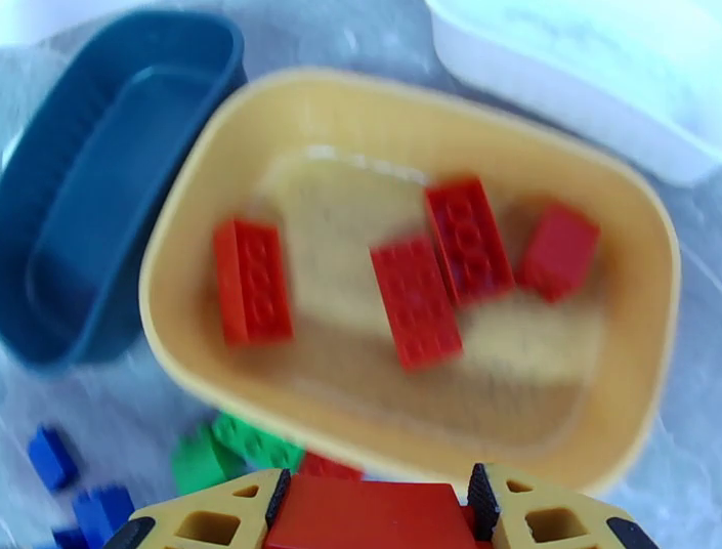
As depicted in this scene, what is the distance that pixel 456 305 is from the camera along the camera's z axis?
226 mm

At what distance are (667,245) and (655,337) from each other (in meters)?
0.044

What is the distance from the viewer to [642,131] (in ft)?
0.655

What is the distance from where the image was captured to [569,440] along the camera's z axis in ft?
0.654

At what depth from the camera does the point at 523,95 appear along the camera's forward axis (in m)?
0.238

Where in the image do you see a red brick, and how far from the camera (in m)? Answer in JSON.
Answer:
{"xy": [366, 544], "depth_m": 0.057}

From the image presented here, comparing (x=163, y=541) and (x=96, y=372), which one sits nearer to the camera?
(x=163, y=541)

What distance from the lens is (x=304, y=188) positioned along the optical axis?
25.4 centimetres

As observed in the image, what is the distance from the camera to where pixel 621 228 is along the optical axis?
19.8cm

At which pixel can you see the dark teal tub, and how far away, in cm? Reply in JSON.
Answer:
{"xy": [15, 235], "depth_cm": 24.4}

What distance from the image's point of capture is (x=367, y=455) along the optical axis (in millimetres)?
155

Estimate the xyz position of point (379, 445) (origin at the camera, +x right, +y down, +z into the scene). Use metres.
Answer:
(0.008, 0.075, 0.180)

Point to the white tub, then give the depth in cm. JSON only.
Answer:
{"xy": [570, 113], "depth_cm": 22.7}

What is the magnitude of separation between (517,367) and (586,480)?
0.267ft

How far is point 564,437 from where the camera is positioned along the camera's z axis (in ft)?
0.664

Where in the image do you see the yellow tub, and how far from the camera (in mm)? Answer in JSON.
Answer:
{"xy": [176, 266], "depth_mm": 202}

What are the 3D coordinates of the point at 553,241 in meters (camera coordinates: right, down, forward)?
(0.096, -0.017, 0.200)

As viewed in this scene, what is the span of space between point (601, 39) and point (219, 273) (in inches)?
13.00

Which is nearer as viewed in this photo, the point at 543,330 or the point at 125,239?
the point at 125,239

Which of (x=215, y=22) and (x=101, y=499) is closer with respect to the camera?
(x=101, y=499)

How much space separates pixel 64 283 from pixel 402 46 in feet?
0.990
